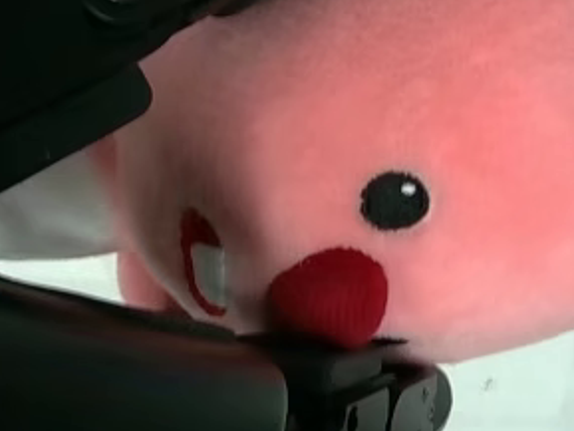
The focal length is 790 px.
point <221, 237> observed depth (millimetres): 124
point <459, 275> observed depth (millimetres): 123
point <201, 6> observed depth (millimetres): 87
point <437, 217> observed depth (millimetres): 119
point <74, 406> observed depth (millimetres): 66
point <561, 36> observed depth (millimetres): 113
